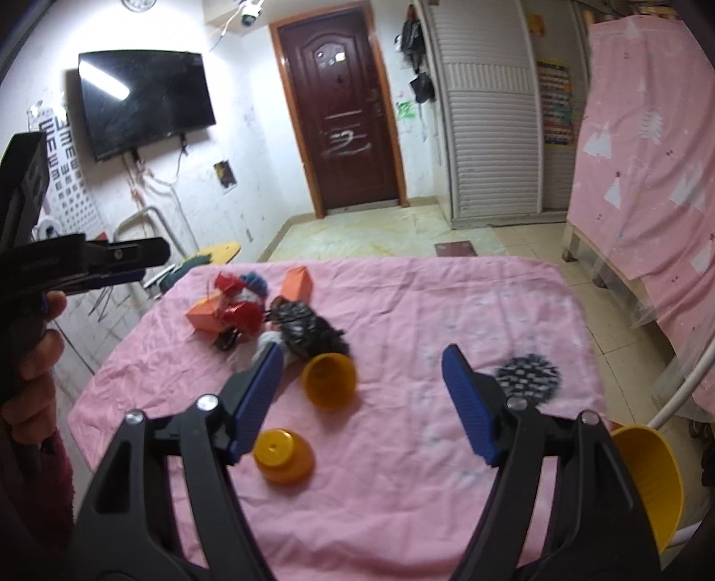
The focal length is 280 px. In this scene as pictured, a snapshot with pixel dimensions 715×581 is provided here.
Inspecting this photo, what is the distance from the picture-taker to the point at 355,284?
306mm

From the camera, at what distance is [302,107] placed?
207.9 cm

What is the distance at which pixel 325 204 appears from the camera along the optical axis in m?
2.623

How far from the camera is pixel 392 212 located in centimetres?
244.6

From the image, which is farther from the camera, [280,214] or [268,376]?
[280,214]

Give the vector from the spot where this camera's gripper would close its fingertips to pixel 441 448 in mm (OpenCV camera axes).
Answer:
(49, 70, 18)

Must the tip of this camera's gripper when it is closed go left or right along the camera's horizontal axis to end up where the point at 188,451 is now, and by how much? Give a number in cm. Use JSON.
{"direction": "left", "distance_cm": 4.5}

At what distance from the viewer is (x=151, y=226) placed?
985 millimetres

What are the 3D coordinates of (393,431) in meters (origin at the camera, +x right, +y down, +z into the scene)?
(0.021, 0.101, 0.166)

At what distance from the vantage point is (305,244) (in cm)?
224.5

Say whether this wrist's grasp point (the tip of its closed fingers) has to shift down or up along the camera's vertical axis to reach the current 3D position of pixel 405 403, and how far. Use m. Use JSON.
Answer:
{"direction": "down", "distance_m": 0.050}

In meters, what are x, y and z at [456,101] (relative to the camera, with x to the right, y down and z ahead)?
(0.612, -1.173, 1.434)

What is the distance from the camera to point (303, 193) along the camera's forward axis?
8.322 ft

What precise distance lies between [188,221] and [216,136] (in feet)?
2.302

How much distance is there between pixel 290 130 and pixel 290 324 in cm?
248.4

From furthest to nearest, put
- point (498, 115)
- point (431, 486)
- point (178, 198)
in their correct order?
point (498, 115), point (178, 198), point (431, 486)

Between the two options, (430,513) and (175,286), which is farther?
(175,286)

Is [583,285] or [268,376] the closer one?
[268,376]

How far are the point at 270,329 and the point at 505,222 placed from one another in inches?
82.35

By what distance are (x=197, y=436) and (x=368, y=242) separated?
79.75 inches

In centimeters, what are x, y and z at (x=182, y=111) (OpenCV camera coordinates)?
(-98.0, -92.4, 103.9)

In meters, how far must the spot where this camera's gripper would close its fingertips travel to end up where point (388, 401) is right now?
0.079

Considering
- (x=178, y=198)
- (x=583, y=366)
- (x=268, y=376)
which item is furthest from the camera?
(x=178, y=198)

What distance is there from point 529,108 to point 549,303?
194.4 cm

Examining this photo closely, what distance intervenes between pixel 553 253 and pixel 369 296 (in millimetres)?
1758

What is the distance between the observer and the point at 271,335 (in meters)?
0.232

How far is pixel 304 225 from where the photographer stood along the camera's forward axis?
2600mm
